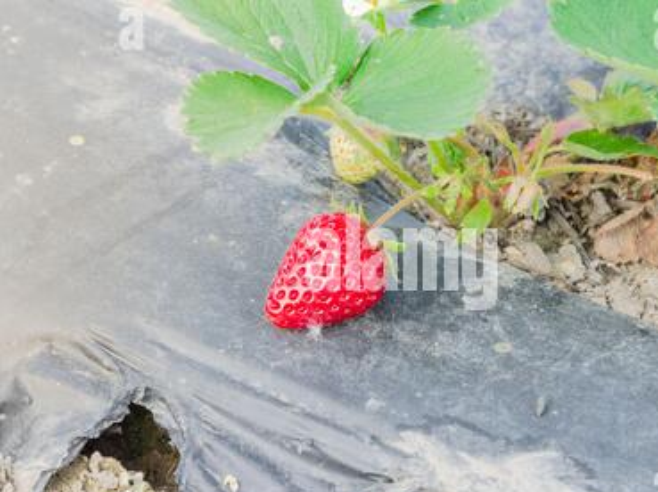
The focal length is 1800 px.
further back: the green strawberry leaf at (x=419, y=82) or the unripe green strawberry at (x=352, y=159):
the unripe green strawberry
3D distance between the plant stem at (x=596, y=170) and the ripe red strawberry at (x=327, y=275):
10.9cm
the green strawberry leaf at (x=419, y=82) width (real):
4.6cm
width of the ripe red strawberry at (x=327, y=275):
3.3cm
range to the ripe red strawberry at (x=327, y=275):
58.5cm
